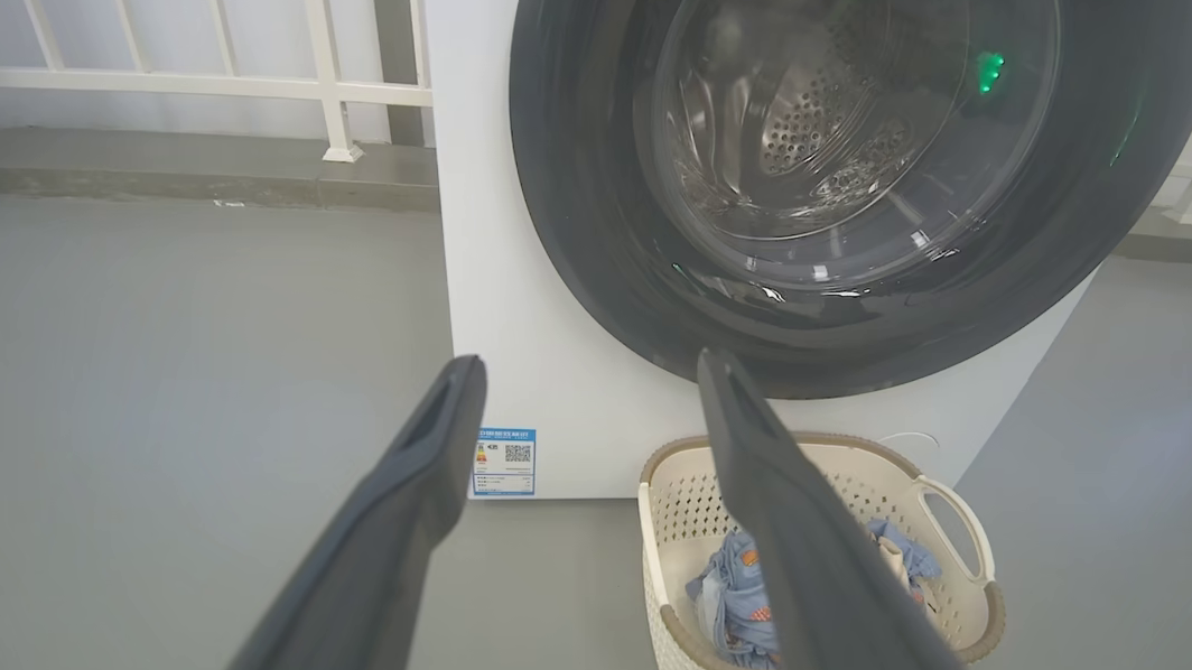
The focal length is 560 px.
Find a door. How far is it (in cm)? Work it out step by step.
Pixel: (586, 159)
Edge pixels: (512, 138), (1186, 138)
Size in pixels = 1186 - 512 = 674 px
True size: about 46.9 cm
Distance from the camera = focal length * true size / size in pixels = 560 * 46.9 / 674 = 39.0 cm
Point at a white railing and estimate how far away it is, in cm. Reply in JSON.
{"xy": [161, 80], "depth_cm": 106.9}
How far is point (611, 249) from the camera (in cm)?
41.2
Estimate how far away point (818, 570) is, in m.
0.070
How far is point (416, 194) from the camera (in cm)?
113.4
